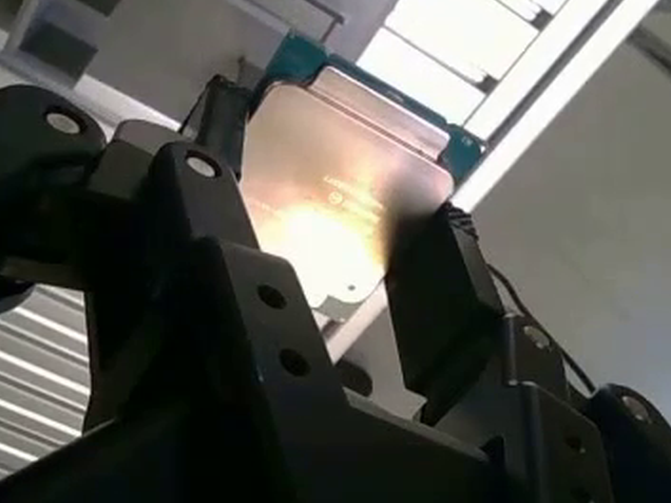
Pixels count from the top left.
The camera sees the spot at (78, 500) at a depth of six centimetres.
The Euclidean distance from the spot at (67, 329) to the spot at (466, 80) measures twenty-seven centimetres.
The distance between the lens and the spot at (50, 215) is ten centimetres.
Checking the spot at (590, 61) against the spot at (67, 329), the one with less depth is the spot at (590, 61).
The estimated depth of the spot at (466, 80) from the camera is thirty-seven centimetres.
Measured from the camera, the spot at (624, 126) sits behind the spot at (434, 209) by one hundred fifteen centimetres.
